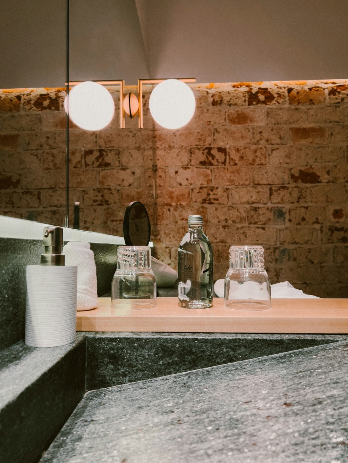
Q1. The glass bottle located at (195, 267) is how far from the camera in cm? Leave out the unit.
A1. 78.3

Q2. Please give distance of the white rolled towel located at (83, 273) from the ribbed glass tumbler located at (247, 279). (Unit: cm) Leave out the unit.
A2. 29.9

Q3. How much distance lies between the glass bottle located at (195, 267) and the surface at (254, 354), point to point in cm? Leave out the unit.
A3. 21.5

